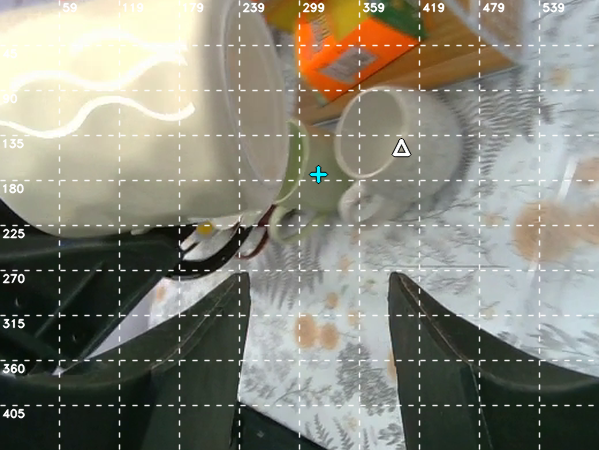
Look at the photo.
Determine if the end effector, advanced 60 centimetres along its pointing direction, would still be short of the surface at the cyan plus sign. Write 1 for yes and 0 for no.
0
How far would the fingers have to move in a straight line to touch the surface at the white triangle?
21.7 centimetres
